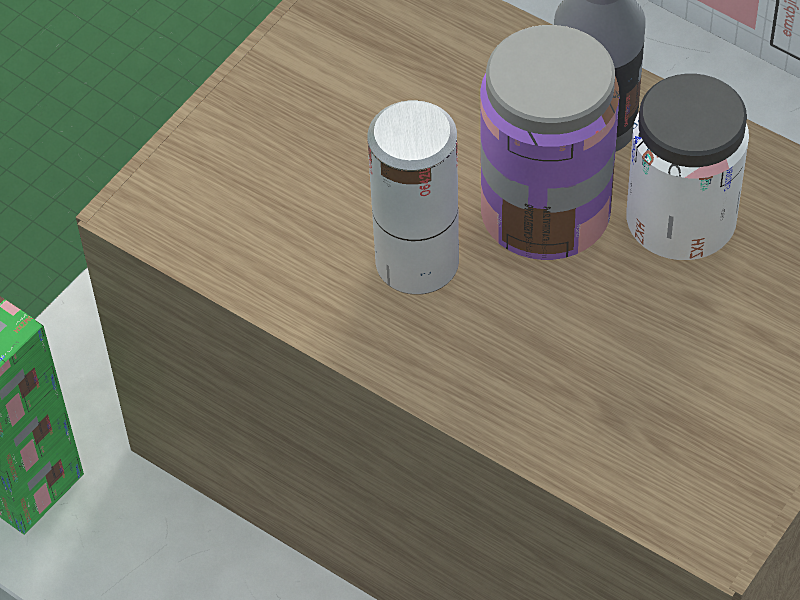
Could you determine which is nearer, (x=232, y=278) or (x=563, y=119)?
(x=563, y=119)

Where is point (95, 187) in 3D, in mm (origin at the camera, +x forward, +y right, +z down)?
(2908, -380, -140)

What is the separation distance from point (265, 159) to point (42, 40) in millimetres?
1582

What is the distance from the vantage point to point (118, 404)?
5.782ft

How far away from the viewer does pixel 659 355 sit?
143.7 cm

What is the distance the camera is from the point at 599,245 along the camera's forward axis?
1488 mm

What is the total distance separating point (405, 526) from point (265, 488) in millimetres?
138

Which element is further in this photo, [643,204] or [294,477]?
[294,477]

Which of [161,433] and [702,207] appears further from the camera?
[161,433]

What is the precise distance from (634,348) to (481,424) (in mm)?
110

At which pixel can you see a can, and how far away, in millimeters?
[414,196], 1382 millimeters

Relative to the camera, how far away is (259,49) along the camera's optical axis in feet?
5.22

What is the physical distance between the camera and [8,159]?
2938mm

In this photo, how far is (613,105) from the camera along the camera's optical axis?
139.6 centimetres

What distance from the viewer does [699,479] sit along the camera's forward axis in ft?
4.55

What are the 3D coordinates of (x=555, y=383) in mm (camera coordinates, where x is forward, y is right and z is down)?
(1428, 95, 51)

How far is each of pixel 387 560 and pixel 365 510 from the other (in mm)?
55

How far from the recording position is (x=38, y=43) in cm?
304.9
